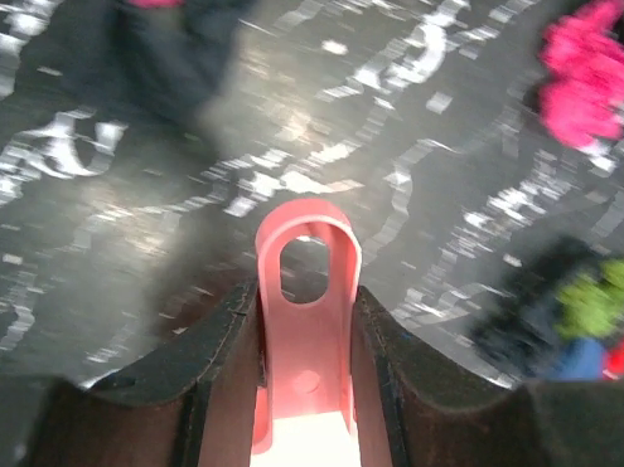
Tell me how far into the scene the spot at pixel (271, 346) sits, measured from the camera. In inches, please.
5.8 in

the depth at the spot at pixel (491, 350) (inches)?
11.1 in

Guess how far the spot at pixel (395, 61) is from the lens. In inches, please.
9.2 in

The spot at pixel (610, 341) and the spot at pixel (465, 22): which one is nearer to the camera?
the spot at pixel (465, 22)

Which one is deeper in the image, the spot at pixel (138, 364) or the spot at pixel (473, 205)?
the spot at pixel (473, 205)

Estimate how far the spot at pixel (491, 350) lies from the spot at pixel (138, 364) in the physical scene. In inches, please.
9.5 in

